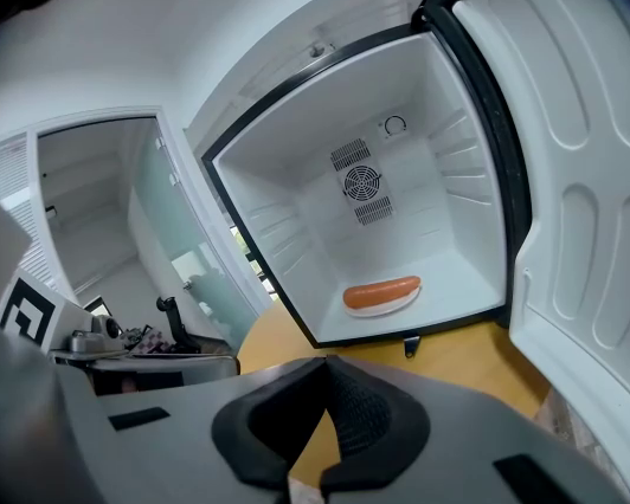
(1) Checking: how far is point (237, 279) from the sausage located at (381, 292)? Use a full sentence.
Solution: From point (237, 279) to the sausage located at (381, 292) it is 118.8 cm.
(2) So which is further, point (199, 210) or the sausage located at (381, 292)? Use a full sentence.
Solution: Of point (199, 210) and the sausage located at (381, 292), the more distant from the viewpoint is point (199, 210).
(3) Report the point-to-point distance between point (199, 210) and point (261, 250). Use a full sentence.
Solution: Going straight from point (199, 210) to point (261, 250) covers 115.1 cm.
(4) Estimate the camera's range to point (381, 126). Use a full sentence.
Solution: The distance between the lens and point (381, 126) is 34.2 cm.
